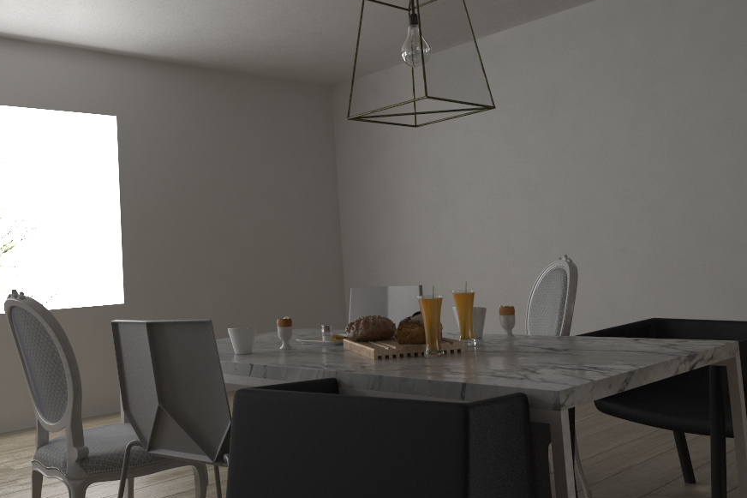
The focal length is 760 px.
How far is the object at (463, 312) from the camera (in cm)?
227.3
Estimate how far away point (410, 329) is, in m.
2.114
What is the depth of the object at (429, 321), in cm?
204.8
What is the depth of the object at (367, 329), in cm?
233.4
